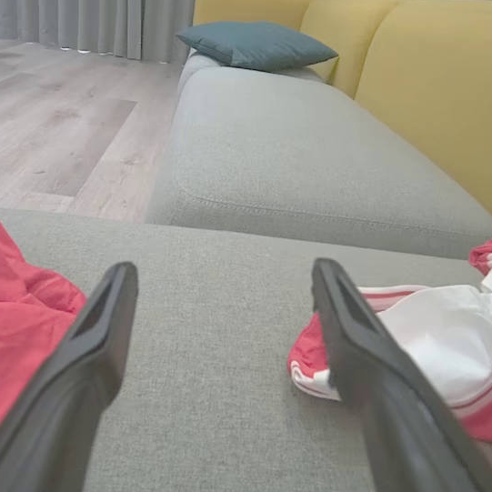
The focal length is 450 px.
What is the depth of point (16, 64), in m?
2.746
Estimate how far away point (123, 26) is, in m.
3.457
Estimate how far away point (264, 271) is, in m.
0.401
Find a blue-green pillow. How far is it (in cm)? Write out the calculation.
Pixel: (264, 46)
Edge pixels: (191, 46), (327, 46)
Span in pixels = 327 - 191 = 136 px
Physical span: about 53.9 cm
Depth = focal length * physical span / span in pixels = 450 * 53.9 / 136 = 178.3 cm
